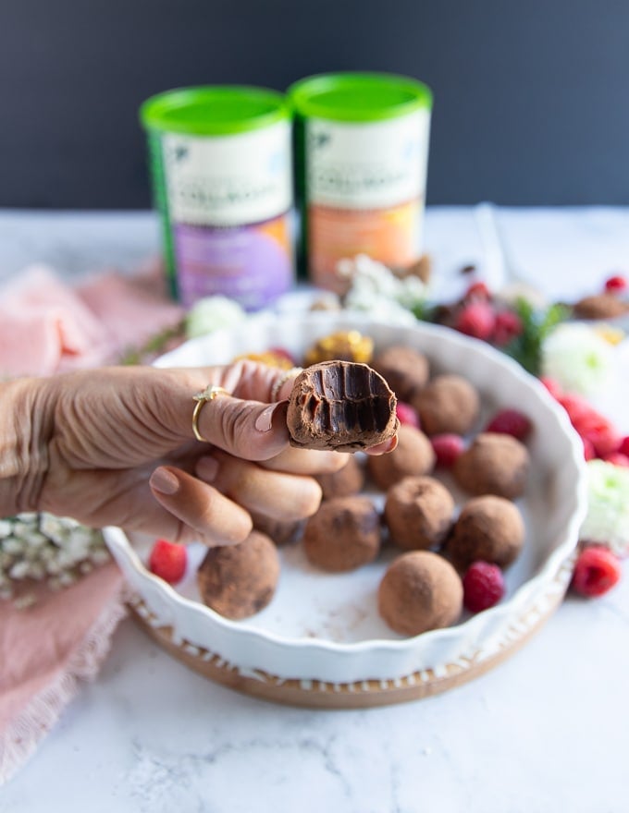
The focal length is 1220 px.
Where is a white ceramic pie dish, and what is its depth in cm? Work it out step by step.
Location: (345, 600)
Opposite edges: (175, 637), (571, 430)
Size in pixels = sqrt((571 - 175)**2 + (637 - 430)**2) = 447 px
Physical size ~ 21.7 cm
Distance from the camera = focal length * physical size / size in pixels = 1220 * 21.7 / 447 = 59.2 cm
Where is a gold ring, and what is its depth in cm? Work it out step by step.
Location: (200, 406)
Opposite edges: (194, 436), (213, 385)
Size in pixels = sqrt((213 - 194)**2 + (436 - 385)**2) = 54 px
Physical size ~ 2.3 cm
Distance from the camera = focal length * physical size / size in pixels = 1220 * 2.3 / 54 = 52.0 cm
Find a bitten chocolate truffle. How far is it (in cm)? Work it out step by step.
Location: (340, 407)
Opposite edges: (289, 407), (394, 407)
Size in pixels = 394 - 289 = 105 px
Physical size ~ 3.9 cm
Distance from the camera = focal length * physical size / size in pixels = 1220 * 3.9 / 105 = 45.3 cm
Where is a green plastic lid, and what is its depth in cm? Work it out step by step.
Location: (214, 109)
Opposite edges: (140, 113), (288, 107)
Size in pixels = sqrt((288 - 140)**2 + (113 - 107)**2) = 148 px
Physical size ~ 10.0 cm
Distance from the camera = focal length * physical size / size in pixels = 1220 * 10.0 / 148 = 82.4 cm
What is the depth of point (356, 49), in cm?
89.1
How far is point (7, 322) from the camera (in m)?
0.775
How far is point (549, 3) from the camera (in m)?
0.868
